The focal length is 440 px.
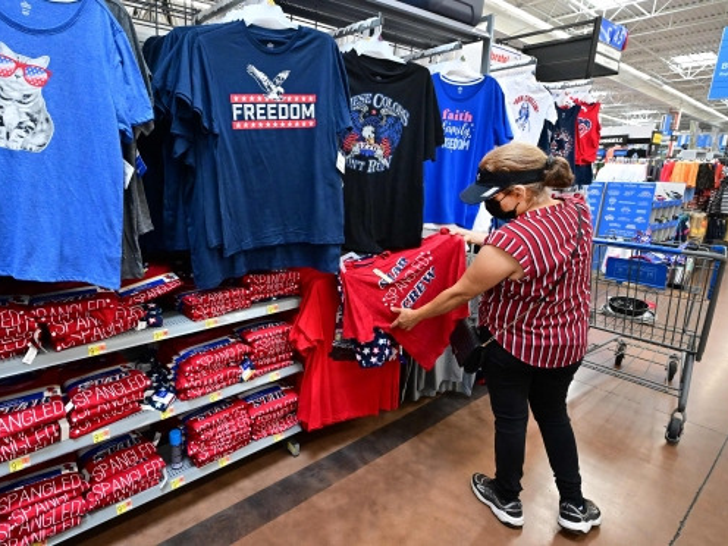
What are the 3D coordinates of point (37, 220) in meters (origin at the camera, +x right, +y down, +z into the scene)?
(-1.12, -0.18, 1.48)

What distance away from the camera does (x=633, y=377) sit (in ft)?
10.7

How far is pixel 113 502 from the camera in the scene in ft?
6.52

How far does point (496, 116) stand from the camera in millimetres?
2956

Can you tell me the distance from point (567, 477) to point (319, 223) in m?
1.79

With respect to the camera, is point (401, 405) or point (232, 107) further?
point (401, 405)

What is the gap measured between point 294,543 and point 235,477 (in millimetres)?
586

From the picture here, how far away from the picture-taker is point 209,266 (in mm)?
1969

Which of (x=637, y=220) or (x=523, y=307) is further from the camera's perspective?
(x=637, y=220)

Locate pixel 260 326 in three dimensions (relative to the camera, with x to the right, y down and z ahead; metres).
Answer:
(-0.60, 0.31, 2.53)

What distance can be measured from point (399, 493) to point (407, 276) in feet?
3.98

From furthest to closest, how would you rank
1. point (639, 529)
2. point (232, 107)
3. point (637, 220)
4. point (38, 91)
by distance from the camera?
point (637, 220), point (639, 529), point (232, 107), point (38, 91)

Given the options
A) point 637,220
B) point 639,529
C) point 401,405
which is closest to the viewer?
point 639,529

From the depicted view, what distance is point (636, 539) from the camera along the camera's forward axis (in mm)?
2252

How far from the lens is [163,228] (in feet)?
6.53

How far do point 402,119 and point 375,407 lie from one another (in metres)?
1.81

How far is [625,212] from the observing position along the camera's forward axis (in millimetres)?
7404

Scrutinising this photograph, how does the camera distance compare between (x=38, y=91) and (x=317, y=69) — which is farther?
(x=317, y=69)

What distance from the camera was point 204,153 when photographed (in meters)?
1.87

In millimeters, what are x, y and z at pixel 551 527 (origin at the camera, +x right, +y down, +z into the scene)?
(964, 1315, 2298)

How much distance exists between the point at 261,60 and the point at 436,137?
1082 mm

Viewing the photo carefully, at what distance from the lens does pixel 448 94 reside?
2838 mm

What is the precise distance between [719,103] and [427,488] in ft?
105
